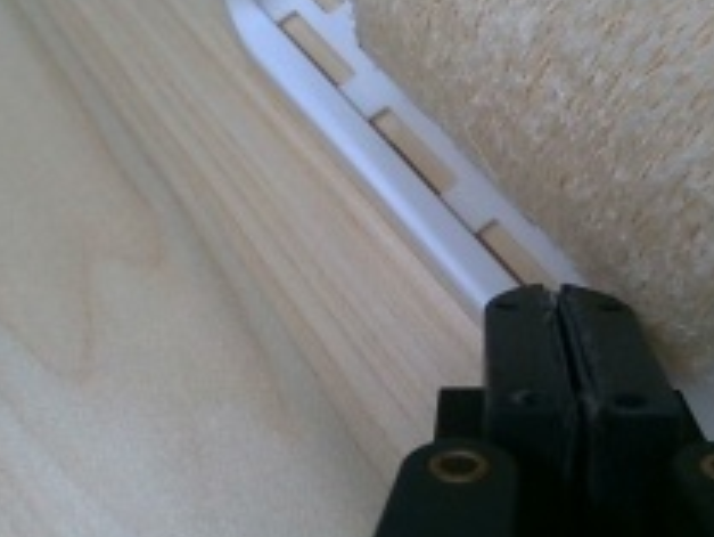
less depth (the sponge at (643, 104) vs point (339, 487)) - the sponge at (643, 104)
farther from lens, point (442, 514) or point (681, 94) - point (681, 94)
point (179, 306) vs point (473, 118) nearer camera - point (473, 118)
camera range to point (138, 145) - 15 cm
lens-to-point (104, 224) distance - 15 cm
